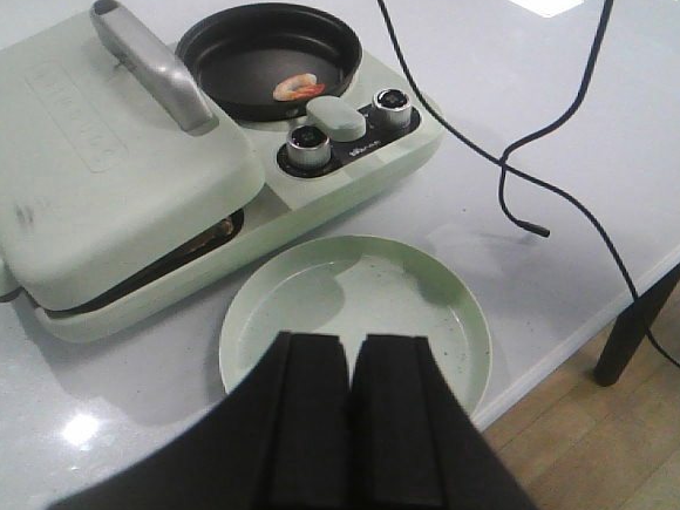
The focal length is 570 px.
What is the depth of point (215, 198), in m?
0.368
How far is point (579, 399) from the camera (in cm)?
121.7
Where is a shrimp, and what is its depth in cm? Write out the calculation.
Pixel: (301, 86)
Edge pixels: (273, 91), (321, 83)
Span in the image = sqrt((321 - 273)^2 + (91 - 83)^2) = 49 px
Physical span ≈ 4.4 cm
Depth = focal length * physical span / span in the image = 570 * 4.4 / 49 = 51.2 cm
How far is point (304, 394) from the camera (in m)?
0.093
